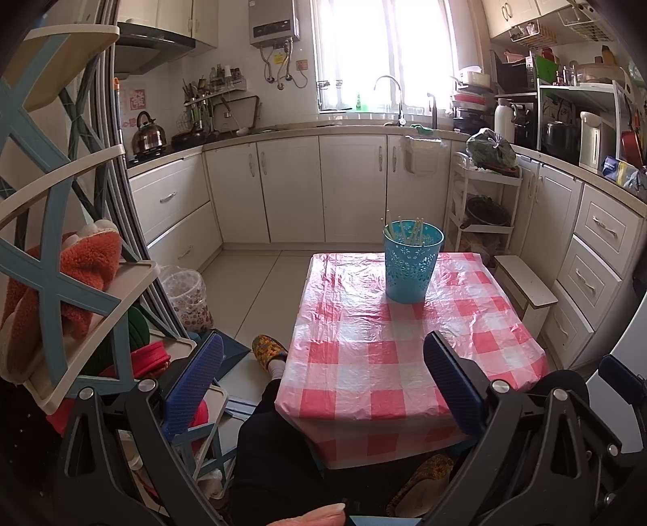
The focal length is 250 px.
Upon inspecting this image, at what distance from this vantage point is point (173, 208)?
3.770 feet

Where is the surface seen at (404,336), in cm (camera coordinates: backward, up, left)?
(-46.6, -14.7, -16.5)

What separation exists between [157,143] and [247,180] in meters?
0.65

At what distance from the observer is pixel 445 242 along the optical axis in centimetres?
136.8

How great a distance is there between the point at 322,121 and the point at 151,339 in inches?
69.85

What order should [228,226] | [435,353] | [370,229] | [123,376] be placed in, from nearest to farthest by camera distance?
[435,353] < [123,376] < [370,229] < [228,226]

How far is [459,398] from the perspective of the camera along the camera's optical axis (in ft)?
0.24

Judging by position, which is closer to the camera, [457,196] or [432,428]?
[432,428]

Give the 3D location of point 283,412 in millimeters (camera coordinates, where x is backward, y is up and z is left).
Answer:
(-338, -236, 60)

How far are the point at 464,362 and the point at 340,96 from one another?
197.2 cm

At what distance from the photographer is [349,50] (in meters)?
1.37

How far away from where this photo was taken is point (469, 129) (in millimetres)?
1300

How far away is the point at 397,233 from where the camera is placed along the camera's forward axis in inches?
21.87

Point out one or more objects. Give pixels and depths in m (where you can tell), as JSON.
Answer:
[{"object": "patterned bin", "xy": [189, 299], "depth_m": 0.925}, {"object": "blue perforated holder", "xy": [411, 263], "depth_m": 0.480}, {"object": "red-and-white checked table", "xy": [384, 356], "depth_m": 0.425}, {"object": "shelf rack", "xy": [60, 283]}]

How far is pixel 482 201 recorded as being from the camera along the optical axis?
1163 millimetres

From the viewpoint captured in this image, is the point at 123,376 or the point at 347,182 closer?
the point at 123,376

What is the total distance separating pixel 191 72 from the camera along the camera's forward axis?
1407mm

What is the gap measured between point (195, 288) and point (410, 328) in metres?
0.85
